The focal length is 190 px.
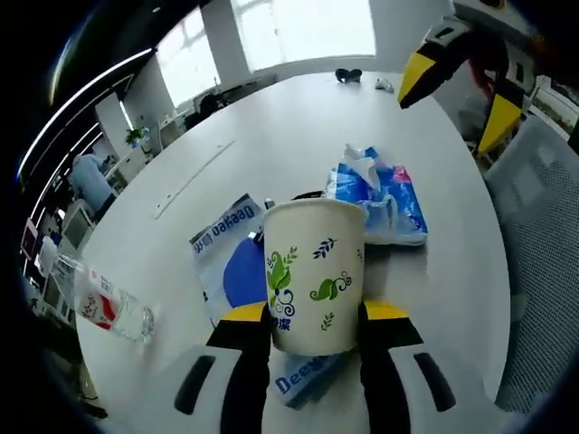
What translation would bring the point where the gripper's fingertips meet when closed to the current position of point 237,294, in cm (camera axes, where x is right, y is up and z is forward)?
(-6.4, -1.7, 3.8)

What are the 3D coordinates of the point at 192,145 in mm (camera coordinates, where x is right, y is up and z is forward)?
(-425, 285, 565)

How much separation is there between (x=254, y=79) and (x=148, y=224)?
258.7cm

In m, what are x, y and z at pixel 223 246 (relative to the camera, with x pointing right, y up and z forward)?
(-0.098, -0.027, 0.206)

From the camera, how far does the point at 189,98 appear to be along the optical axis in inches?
103.52

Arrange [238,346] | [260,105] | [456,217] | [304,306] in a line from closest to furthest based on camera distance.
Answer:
[238,346] → [304,306] → [456,217] → [260,105]

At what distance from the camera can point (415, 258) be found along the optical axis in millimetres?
167

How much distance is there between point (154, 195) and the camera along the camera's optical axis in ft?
1.25

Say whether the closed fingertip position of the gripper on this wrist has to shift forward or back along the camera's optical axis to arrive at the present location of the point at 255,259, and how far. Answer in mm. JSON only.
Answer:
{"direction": "forward", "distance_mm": 59}

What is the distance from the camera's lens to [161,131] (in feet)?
6.87

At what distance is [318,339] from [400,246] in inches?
5.33

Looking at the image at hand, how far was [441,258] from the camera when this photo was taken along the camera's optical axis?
0.522ft

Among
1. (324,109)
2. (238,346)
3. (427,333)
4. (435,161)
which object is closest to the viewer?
(238,346)

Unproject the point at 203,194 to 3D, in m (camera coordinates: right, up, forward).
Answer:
(-0.194, 0.052, 0.312)

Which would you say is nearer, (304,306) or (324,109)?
(304,306)

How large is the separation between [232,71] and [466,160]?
3.16 m

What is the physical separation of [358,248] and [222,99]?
287.5cm

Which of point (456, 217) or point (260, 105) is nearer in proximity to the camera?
point (456, 217)

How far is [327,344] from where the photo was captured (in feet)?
0.27

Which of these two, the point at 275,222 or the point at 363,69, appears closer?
the point at 275,222

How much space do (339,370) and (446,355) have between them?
93mm

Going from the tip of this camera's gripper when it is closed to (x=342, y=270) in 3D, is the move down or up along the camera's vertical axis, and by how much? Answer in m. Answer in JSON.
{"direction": "up", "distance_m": 0.027}

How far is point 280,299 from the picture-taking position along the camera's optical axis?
93 mm

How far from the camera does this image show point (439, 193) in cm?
21.4

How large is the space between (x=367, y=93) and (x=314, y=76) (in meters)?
0.92

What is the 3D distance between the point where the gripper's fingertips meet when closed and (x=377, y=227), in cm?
8.0

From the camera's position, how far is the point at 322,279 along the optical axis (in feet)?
0.29
